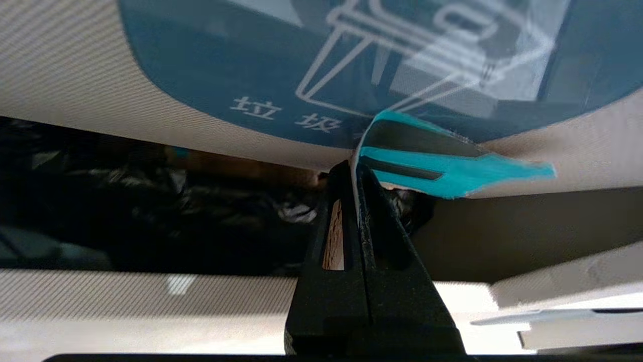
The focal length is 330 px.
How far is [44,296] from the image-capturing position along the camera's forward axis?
0.348 feet

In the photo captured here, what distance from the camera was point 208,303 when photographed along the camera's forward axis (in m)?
0.124

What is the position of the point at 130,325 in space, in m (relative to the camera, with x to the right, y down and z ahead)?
(-0.067, 0.049, 0.115)

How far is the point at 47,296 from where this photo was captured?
0.106 metres

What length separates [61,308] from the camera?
0.349ft

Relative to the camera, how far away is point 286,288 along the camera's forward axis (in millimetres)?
135

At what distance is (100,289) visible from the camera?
0.113 m

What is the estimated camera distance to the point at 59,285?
10.9 cm

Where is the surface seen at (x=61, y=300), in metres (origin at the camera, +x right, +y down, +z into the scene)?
(-0.086, 0.038, 0.107)

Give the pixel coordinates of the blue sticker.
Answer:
[250,61]

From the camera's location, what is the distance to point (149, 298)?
11.8cm
